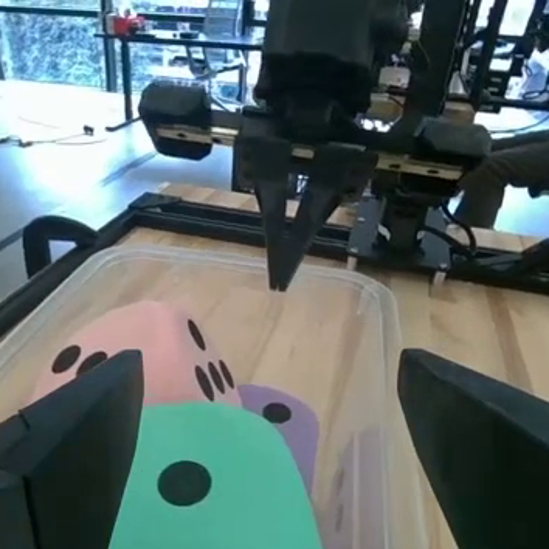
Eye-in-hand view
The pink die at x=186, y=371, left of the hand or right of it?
Left, I think.
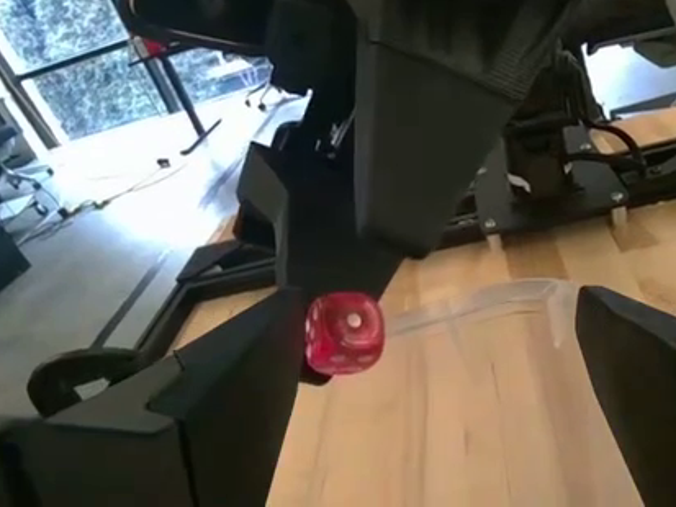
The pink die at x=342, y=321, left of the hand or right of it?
Left, I think.
